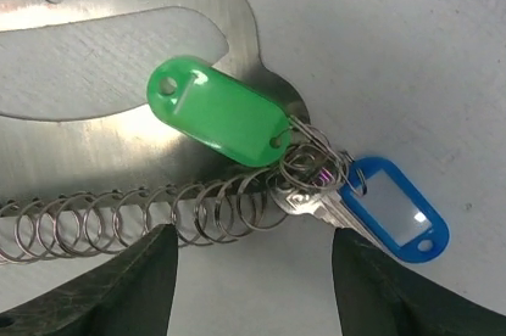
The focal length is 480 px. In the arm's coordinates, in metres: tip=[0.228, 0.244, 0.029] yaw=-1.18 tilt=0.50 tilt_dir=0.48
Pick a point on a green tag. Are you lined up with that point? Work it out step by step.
Green tag: pixel (217, 112)
Where the gripper would land: (258, 204)
Gap right in the picture ≈ -0.013 m
Gap up in the picture ≈ 0.034 m
Picture right, in the arm's axes = (cos(yaw), sin(yaw)) = (cos(-1.18), sin(-1.18)) = (0.381, -0.925)
Picture up, in the arm's axes = (-sin(yaw), cos(yaw)) = (0.925, 0.381)
Move = gap right * picture right + gap up * picture up = -0.013 * (0.381, -0.925) + 0.034 * (0.925, 0.381) = (0.026, 0.025) m
New position = tip + move = (0.228, 0.244) + (0.026, 0.025) = (0.254, 0.269) m
Distance to move = sqrt(0.026^2 + 0.025^2) = 0.036 m
Lined up (within 0.02 m)? 0.036 >= 0.02, so no
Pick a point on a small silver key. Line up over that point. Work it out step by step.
Small silver key: pixel (317, 208)
Where the gripper would land: (258, 204)
Gap right in the picture ≈ 0.021 m
Gap up in the picture ≈ -0.001 m
Picture right, in the arm's axes = (cos(yaw), sin(yaw)) = (cos(-1.18), sin(-1.18)) = (0.381, -0.925)
Picture up, in the arm's axes = (-sin(yaw), cos(yaw)) = (0.925, 0.381)
Move = gap right * picture right + gap up * picture up = 0.021 * (0.381, -0.925) + (-0.001) * (0.925, 0.381) = (0.007, -0.020) m
New position = tip + move = (0.228, 0.244) + (0.007, -0.020) = (0.235, 0.224) m
Distance to move = sqrt(0.007^2 + (-0.020)^2) = 0.021 m
Lined up to begin with (within 0.02 m)? 0.021 >= 0.02, so no
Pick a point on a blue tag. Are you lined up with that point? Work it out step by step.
Blue tag: pixel (398, 207)
Where the gripper would land: (258, 204)
Gap right in the picture ≈ 0.050 m
Gap up in the picture ≈ 0.000 m
Picture right, in the arm's axes = (cos(yaw), sin(yaw)) = (cos(-1.18), sin(-1.18)) = (0.381, -0.925)
Picture up, in the arm's axes = (-sin(yaw), cos(yaw)) = (0.925, 0.381)
Move = gap right * picture right + gap up * picture up = 0.050 * (0.381, -0.925) + 0.000 * (0.925, 0.381) = (0.019, -0.046) m
New position = tip + move = (0.228, 0.244) + (0.019, -0.046) = (0.247, 0.198) m
Distance to move = sqrt(0.019^2 + (-0.046)^2) = 0.050 m
Lined up (within 0.02 m)? 0.050 >= 0.02, so no
